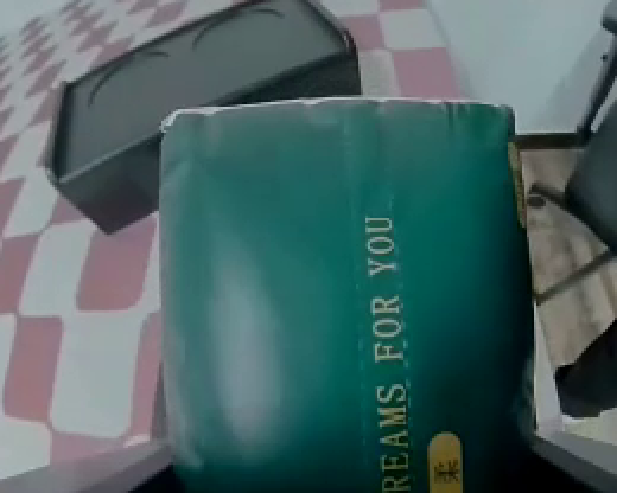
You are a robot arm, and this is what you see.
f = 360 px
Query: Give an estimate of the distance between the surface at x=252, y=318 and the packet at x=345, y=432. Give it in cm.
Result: 3.7 cm.
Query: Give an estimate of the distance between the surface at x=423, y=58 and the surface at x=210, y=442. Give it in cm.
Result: 37.5 cm.
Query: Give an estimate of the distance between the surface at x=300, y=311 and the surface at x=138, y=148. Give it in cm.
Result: 21.8 cm.
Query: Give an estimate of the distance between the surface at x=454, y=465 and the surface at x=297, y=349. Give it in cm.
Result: 5.2 cm.
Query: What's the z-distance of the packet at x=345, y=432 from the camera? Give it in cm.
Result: 8.3 cm.
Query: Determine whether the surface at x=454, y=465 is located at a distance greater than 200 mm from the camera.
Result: Nope.
